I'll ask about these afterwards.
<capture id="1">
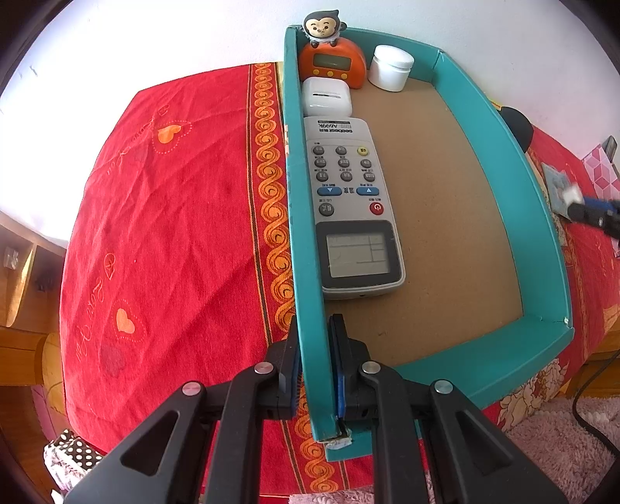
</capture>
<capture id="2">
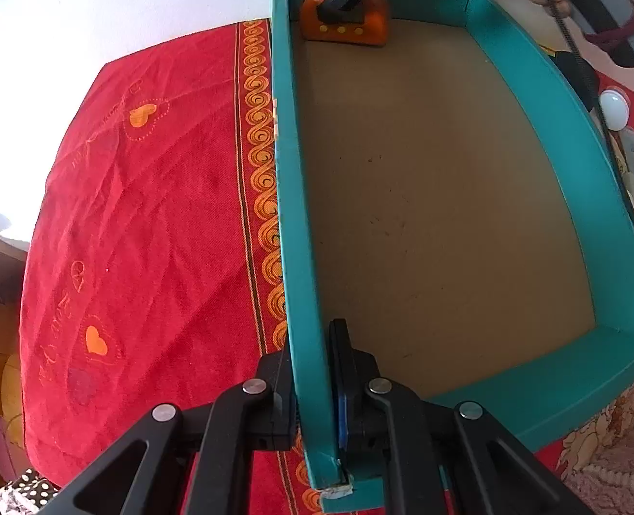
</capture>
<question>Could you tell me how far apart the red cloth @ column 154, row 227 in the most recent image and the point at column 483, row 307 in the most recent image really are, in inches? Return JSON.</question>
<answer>{"value_in": 8.5}</answer>
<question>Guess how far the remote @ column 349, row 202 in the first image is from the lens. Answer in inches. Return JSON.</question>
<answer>{"value_in": 5.6}</answer>
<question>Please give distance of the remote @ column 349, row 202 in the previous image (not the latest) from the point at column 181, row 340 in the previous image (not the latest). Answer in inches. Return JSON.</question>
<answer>{"value_in": 5.3}</answer>
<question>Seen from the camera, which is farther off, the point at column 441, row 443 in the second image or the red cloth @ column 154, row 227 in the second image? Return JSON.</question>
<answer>{"value": "red cloth @ column 154, row 227 in the second image"}</answer>
